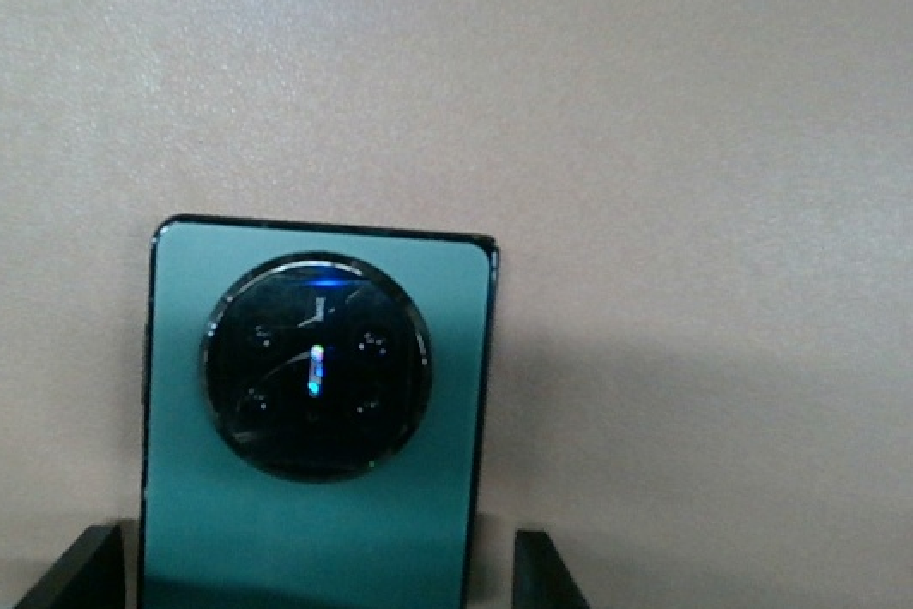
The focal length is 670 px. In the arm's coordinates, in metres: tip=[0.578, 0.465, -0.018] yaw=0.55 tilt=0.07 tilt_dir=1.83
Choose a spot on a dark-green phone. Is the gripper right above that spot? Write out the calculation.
Dark-green phone: pixel (314, 476)
Where the gripper would land: (324, 546)
Error right in the image ≈ -0.001 m
Error up in the image ≈ 0.027 m
Image right, in the arm's axes = (cos(yaw), sin(yaw)) = (cos(0.55), sin(0.55)) = (0.853, 0.523)
Image up, in the arm's axes = (-sin(yaw), cos(yaw)) = (-0.523, 0.853)
Move = error right × image right + error up × image up = -0.001 × (0.853, 0.523) + 0.027 × (-0.523, 0.853) = (-0.015, 0.023) m
Target = tip + move = (0.578, 0.465) + (-0.015, 0.023) = (0.563, 0.488) m
Distance to move = √((-0.015)² + 0.023²) = 0.027 m
Lined up (within 0.02 m)? 0.027 ≥ 0.02, so no
